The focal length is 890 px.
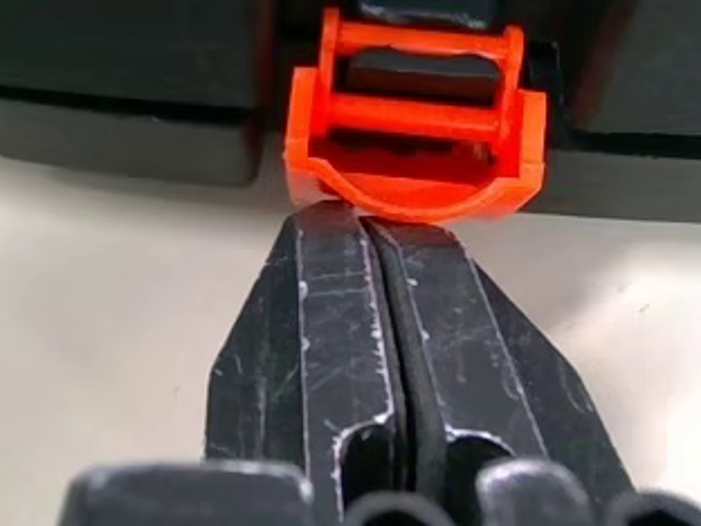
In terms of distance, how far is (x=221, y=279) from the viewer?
0.418 feet

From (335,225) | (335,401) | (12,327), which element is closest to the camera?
(335,401)

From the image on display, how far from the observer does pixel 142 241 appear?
0.129 m

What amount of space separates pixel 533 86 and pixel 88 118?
2.20 inches

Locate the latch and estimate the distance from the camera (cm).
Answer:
(414, 118), 9.8 cm

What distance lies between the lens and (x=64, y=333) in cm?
12.4

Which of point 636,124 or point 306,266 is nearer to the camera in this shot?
point 306,266

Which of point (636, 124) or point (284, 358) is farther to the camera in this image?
point (636, 124)

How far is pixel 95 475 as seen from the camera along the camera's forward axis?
0.172 feet

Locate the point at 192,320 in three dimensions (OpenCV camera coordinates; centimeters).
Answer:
(-2.2, 0.8, 12.5)

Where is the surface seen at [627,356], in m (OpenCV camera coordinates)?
(0.039, 0.013, 0.127)

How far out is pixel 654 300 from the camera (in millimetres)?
130

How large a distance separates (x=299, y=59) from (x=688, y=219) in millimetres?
64

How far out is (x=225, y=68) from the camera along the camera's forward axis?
99 millimetres

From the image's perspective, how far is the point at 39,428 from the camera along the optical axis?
0.120 metres

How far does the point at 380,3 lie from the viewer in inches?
3.80

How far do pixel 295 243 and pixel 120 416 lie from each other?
0.048 m
